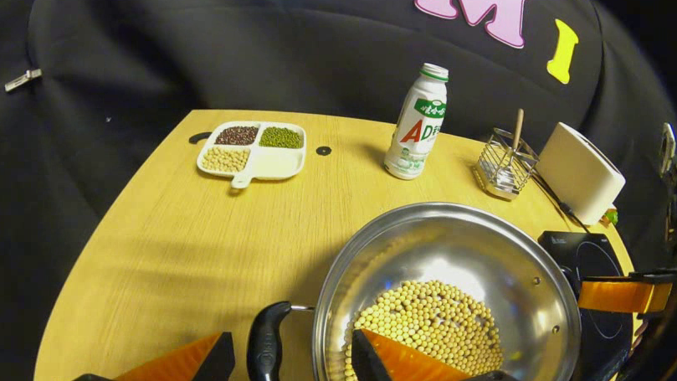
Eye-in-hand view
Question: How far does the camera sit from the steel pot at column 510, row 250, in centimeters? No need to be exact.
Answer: 24

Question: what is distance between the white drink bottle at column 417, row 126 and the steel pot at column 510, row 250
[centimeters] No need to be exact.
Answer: 22

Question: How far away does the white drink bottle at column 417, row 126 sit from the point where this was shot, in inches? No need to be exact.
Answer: 14

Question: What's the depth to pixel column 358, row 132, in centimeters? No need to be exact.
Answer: 53

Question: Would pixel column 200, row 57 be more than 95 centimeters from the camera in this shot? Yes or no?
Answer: no

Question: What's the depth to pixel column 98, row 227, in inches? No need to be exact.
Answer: 9

